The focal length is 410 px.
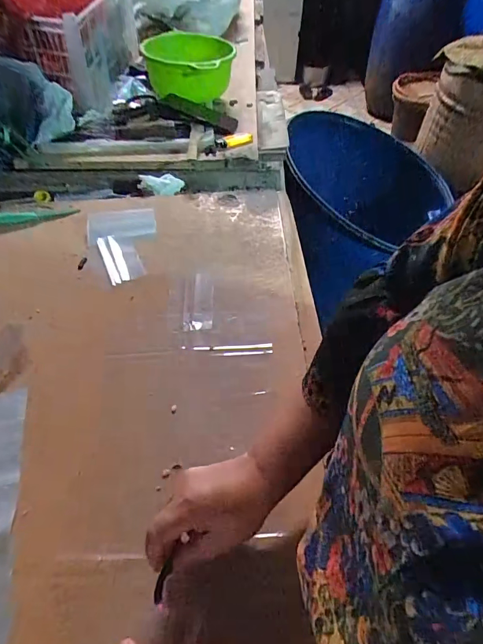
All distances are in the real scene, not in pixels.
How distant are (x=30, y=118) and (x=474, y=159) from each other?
1607 millimetres

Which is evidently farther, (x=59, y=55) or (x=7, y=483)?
(x=59, y=55)

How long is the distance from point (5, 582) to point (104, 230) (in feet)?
1.683

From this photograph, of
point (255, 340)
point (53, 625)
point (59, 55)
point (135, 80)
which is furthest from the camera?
point (135, 80)

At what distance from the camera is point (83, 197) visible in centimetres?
77.0

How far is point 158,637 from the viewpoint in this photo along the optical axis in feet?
1.070

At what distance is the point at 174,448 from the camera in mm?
447

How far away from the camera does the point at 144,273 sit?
62.4cm

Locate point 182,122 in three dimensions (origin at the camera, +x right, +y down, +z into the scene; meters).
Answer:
(-0.122, -0.413, 0.844)

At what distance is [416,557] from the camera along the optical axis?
0.530 ft

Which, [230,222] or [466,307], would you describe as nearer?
[466,307]

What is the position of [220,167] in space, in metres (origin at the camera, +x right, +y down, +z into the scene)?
(-0.042, -0.303, 0.800)

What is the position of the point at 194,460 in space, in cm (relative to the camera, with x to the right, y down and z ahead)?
(-5.1, 14.9, 43.8)

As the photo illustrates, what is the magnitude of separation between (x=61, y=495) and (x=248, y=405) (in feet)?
0.716

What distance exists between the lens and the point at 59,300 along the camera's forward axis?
59.8cm

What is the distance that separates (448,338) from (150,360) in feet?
1.303

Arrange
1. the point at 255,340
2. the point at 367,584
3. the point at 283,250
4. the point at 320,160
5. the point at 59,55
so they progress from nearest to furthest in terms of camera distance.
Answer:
the point at 367,584
the point at 255,340
the point at 283,250
the point at 59,55
the point at 320,160

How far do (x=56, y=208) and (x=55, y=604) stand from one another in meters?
0.622

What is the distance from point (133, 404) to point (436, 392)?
0.380 metres

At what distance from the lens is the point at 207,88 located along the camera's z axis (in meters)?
0.935

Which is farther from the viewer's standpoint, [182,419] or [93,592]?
[182,419]

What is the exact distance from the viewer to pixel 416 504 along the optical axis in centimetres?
17.0

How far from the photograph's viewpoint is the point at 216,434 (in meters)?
0.458
